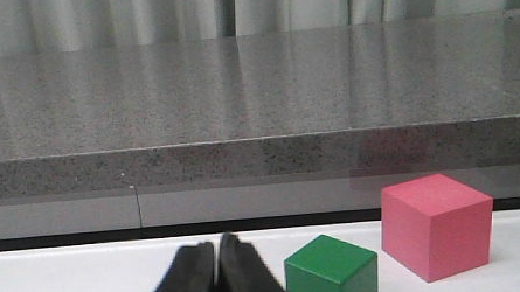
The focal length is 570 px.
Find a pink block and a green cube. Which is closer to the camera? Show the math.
Pink block: pixel (436, 217), depth ~ 43.7 cm
Green cube: pixel (332, 273), depth ~ 39.4 cm
Depths: 39.4 < 43.7
Closer: green cube
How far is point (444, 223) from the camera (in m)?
0.441
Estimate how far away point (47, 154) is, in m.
0.542
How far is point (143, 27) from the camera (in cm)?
112.1
